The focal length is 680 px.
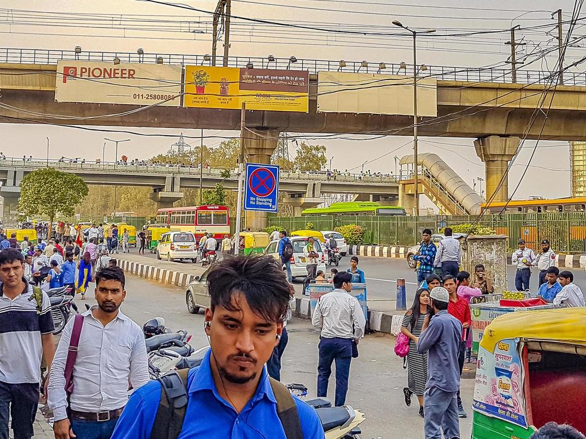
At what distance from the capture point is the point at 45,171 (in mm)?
49920

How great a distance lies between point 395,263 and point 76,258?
1535cm

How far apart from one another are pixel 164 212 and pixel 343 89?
23401 mm

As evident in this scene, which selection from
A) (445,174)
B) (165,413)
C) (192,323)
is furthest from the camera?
(445,174)

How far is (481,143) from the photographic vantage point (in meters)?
42.8

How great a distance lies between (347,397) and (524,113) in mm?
36461

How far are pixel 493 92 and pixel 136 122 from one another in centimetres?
2083

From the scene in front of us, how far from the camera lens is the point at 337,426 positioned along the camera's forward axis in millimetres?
4098

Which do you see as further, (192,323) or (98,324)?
(192,323)

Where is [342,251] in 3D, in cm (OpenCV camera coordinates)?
(274, 180, 3766)

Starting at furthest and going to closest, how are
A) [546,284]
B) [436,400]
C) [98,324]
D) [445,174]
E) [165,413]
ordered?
[445,174]
[546,284]
[436,400]
[98,324]
[165,413]

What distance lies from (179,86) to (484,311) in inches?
1172

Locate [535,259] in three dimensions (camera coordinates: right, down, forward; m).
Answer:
(8.11, 1.35, 22.82)

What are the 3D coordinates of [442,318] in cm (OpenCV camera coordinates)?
(140, 94, 636)

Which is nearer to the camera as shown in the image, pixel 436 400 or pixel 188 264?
pixel 436 400

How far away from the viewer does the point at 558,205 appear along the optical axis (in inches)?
1532

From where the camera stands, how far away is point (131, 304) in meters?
18.9

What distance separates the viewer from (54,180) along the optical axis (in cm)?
4928

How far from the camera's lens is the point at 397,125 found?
40814 millimetres

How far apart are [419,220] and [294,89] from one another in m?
10.9

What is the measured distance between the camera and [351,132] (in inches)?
1629

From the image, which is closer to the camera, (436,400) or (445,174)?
(436,400)

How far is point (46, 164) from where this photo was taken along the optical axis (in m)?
71.5
